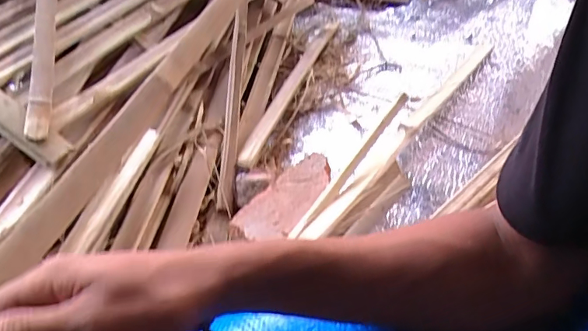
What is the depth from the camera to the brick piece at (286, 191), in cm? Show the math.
Opposite edges: (232, 239), (324, 156)
True span parallel to the image plane ≈ 15.6 cm
Span in the image = √((324 - 232)² + (239 - 156)²) = 124 px
Focal length ≈ 470 px
Depth = focal length · true span / span in the image = 470 · 15.6 / 124 = 59.1 cm
